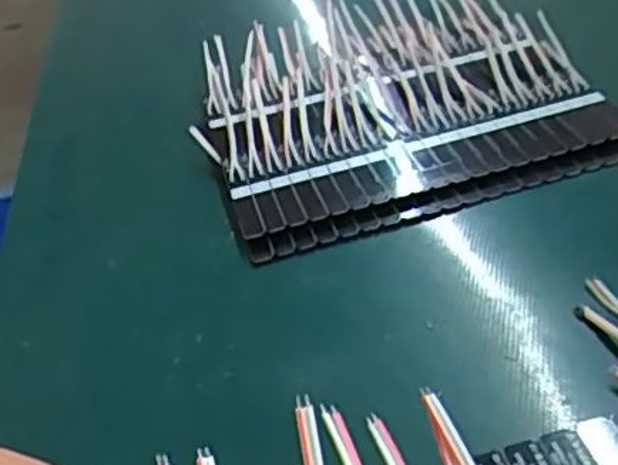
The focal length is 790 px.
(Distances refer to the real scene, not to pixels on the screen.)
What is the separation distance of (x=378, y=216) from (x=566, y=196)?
77mm

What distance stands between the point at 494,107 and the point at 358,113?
0.217ft

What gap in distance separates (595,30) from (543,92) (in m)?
0.49

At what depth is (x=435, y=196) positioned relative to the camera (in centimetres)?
33.1

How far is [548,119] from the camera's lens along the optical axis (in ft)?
1.18

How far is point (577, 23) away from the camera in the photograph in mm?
790

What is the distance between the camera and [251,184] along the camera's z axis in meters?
0.36

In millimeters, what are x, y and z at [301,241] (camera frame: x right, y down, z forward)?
(-3, 4, 324)

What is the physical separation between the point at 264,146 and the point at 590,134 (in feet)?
0.49

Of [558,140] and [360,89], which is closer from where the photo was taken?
[558,140]

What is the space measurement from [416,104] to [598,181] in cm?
10.4

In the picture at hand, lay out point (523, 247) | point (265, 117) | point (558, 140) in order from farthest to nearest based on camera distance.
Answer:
point (265, 117), point (558, 140), point (523, 247)

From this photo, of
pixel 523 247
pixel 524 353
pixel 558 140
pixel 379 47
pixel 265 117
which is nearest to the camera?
pixel 524 353

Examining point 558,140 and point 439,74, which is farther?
point 439,74

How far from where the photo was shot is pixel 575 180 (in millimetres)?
328

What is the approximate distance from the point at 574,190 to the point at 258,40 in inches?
8.57

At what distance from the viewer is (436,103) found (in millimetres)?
386

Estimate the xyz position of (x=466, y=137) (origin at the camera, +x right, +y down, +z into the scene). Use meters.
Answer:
(0.072, -0.043, 0.361)

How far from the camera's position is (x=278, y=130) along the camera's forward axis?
389 millimetres

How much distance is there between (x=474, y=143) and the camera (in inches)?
14.14

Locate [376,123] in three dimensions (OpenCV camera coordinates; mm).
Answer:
(33, -53, 382)

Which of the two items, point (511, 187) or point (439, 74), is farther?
point (439, 74)

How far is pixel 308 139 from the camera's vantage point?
0.38 m
